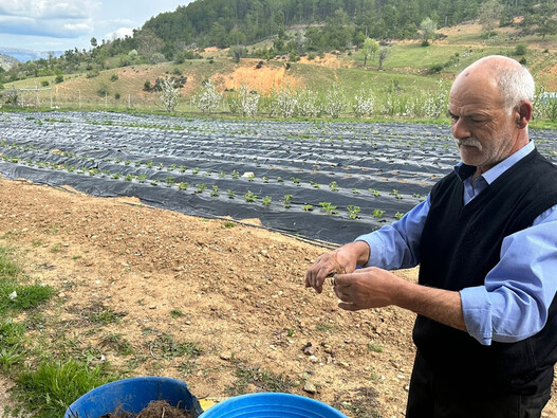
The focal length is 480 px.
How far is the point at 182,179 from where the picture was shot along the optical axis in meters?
10.1

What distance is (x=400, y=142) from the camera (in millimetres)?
16245

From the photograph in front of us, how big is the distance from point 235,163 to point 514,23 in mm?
85822

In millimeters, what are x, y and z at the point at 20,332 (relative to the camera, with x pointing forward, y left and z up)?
(3731, 2065, -991)

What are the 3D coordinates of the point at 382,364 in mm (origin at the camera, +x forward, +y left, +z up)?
(3644, -777, -1169)

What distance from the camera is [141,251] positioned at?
5488 mm

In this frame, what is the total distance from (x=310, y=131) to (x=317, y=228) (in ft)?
43.7

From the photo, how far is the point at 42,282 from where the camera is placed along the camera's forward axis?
4.74 m

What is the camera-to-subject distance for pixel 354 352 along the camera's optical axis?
3.77 metres

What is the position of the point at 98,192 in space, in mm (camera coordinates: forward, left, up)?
(9452, 3615, 340)

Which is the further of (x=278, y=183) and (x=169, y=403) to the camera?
(x=278, y=183)

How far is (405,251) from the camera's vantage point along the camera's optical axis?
2057mm

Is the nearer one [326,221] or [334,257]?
[334,257]

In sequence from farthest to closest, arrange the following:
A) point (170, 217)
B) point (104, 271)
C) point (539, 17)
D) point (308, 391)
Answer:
1. point (539, 17)
2. point (170, 217)
3. point (104, 271)
4. point (308, 391)

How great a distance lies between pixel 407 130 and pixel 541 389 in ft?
67.3

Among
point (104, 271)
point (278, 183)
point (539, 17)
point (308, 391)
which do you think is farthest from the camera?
point (539, 17)

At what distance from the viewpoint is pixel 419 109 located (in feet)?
112

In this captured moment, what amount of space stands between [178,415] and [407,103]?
3632 centimetres

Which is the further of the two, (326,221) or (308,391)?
(326,221)

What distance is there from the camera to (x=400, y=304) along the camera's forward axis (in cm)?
146

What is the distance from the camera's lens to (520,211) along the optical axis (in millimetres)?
1499

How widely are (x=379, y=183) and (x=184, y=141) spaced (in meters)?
8.38

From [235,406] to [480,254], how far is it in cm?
104
